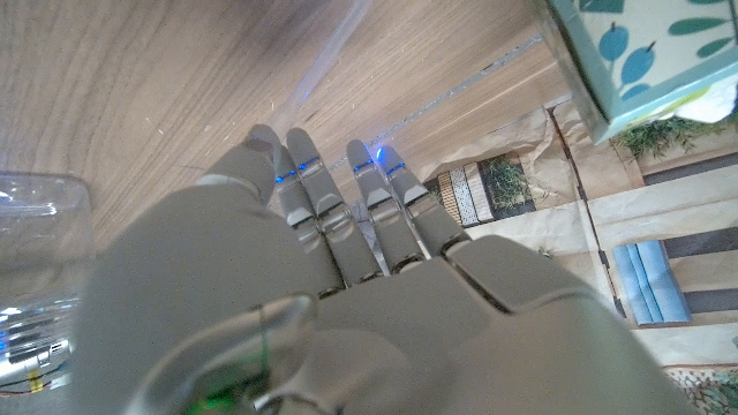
### Find the distance between the surface at 664,163 and the surface at 257,112.
~0.597 meters.

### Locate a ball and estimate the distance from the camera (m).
The camera can't see the ball from here.

### Depth to the green-and-white package, please.
~0.113 meters.

